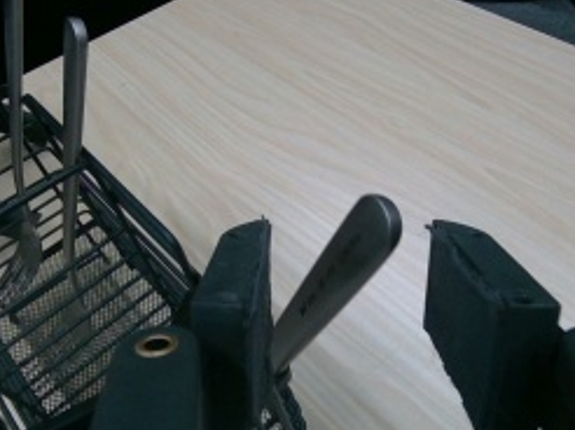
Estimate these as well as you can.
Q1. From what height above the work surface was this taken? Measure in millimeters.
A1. The camera is at 262 mm.

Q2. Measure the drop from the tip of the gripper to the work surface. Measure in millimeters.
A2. I'd estimate 168 mm.

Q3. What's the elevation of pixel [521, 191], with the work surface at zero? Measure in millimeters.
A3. It's 0 mm up.

